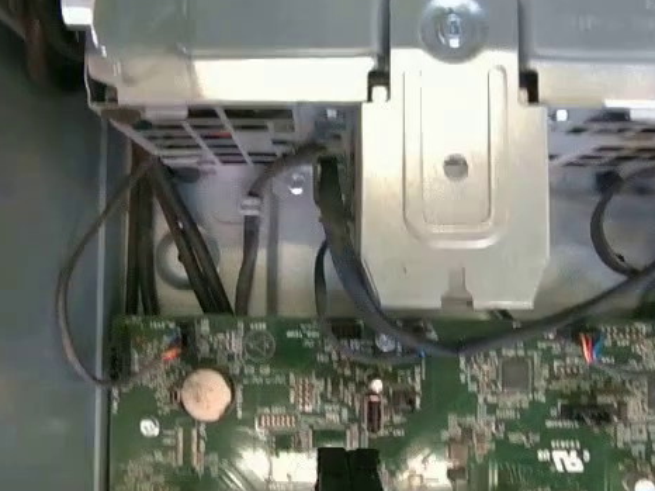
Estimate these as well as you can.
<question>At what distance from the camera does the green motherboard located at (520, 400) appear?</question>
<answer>22.3 centimeters</answer>
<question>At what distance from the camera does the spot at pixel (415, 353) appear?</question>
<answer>22.3 centimeters</answer>
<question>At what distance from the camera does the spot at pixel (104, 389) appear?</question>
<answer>21.7 centimeters</answer>
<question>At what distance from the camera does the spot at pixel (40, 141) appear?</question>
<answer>16.7 centimeters</answer>
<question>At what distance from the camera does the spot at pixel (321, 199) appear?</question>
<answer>16.0 centimeters</answer>
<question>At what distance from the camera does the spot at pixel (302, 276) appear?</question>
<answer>23.7 centimeters</answer>
